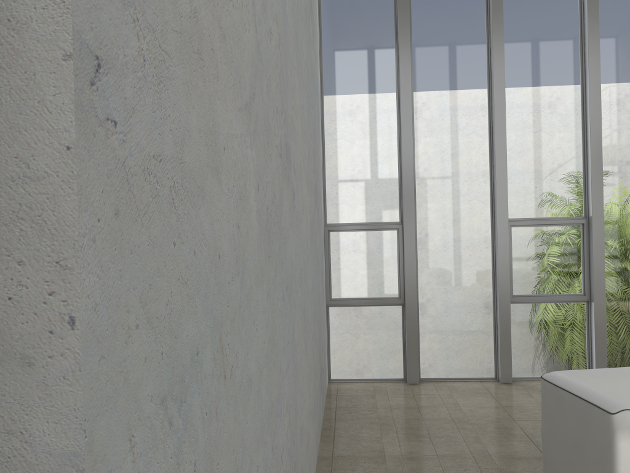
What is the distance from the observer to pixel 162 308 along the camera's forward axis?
29.7 inches

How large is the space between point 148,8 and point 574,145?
5523 millimetres

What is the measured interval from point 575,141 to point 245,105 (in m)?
4.93

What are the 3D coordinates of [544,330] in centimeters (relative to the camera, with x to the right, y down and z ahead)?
(230, 94, 548)

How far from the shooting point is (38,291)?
20.8 inches

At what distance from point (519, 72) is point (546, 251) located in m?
1.81

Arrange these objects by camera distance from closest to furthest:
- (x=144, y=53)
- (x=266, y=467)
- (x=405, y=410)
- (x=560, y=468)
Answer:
(x=144, y=53), (x=266, y=467), (x=560, y=468), (x=405, y=410)

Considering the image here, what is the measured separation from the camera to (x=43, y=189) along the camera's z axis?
0.53m

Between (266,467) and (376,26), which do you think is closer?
(266,467)

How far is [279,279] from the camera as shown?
2.00m

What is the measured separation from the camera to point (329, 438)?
409cm

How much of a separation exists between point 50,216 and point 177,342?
34 centimetres

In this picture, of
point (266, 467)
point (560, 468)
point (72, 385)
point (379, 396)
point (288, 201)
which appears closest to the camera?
point (72, 385)

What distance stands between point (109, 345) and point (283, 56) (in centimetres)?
196

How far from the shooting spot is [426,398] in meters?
5.00

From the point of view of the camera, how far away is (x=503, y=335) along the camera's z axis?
17.7 ft

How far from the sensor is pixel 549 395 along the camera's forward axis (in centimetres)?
301

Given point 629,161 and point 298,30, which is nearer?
point 298,30

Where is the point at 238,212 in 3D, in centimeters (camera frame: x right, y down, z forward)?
(-18, -6, 129)

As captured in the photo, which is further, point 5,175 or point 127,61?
point 127,61

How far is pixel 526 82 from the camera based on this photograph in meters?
5.47

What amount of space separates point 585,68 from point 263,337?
5120mm

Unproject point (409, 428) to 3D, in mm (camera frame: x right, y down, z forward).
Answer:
(733, 1491, 4232)
